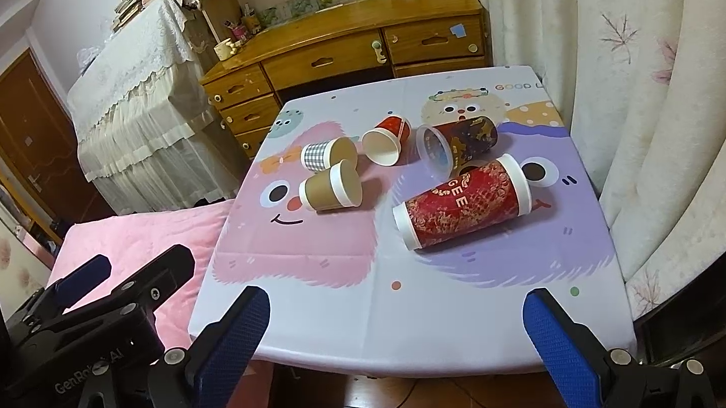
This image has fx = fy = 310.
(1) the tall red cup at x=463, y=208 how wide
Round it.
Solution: 7 centimetres
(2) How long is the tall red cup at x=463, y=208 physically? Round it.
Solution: 18 centimetres
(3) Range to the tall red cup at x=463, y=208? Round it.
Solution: 37 centimetres
